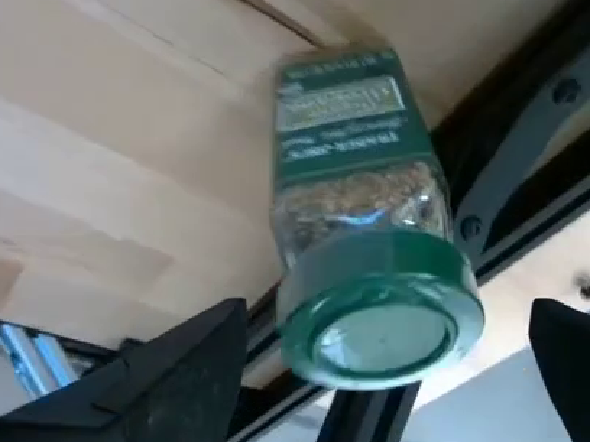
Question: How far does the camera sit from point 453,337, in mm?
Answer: 101

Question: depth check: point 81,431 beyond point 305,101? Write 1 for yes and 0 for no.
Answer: 0

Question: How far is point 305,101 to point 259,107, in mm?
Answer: 42

